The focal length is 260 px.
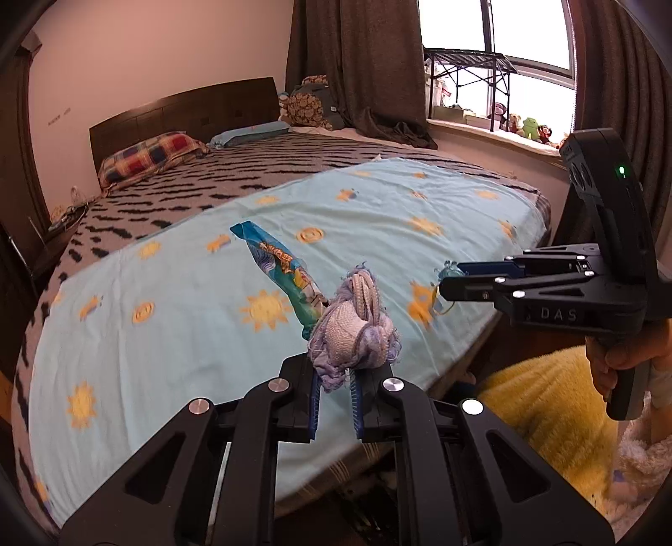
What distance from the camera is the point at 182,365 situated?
224mm

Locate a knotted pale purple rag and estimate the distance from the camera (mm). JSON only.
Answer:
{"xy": [357, 332], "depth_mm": 91}

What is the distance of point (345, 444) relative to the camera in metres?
0.196

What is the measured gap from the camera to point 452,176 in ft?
2.193

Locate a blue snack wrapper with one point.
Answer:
[282, 269]

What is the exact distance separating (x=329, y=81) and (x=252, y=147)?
0.759 metres

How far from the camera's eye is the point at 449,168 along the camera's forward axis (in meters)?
0.754

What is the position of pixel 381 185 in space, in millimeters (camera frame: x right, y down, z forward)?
(109, -204, 595)

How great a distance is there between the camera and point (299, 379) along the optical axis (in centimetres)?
8.6

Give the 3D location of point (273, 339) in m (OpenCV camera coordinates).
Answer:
(-0.065, 0.070, 0.254)

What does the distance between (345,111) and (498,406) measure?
172.0cm

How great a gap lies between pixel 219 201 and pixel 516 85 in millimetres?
1944

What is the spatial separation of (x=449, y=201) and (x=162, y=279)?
0.572m

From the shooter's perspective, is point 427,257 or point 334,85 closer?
point 427,257

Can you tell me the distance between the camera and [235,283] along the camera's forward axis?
13.08 inches

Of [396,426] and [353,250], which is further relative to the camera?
[353,250]

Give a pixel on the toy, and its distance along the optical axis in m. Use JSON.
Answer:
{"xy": [452, 269], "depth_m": 0.192}

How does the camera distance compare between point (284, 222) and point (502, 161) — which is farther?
point (502, 161)

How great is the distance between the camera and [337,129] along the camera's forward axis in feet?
5.050

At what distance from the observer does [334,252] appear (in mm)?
371
